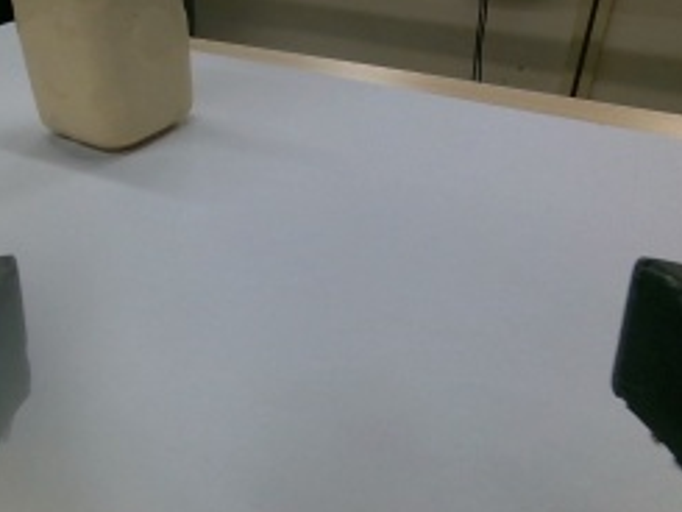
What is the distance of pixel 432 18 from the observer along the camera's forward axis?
1.47 m

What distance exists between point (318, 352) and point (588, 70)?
1393 mm

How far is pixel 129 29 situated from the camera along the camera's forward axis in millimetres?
318

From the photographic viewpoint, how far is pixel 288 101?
425mm

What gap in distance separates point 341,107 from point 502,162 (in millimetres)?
121

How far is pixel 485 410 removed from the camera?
0.674 feet

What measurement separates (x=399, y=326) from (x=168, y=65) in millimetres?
221

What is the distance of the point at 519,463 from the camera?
19.0 cm

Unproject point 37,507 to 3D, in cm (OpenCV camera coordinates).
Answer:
(-8.7, 7.3, 16.6)

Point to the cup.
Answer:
(101, 37)

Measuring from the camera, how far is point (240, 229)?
28.9cm

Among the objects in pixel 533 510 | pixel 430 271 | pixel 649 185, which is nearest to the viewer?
pixel 533 510

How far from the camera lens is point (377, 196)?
0.32 metres

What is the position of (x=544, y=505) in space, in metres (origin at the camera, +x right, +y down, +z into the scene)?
(0.056, 0.069, 0.179)

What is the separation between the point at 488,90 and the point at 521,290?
0.29 meters

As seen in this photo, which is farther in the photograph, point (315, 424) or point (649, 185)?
point (649, 185)

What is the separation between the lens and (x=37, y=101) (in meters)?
0.35
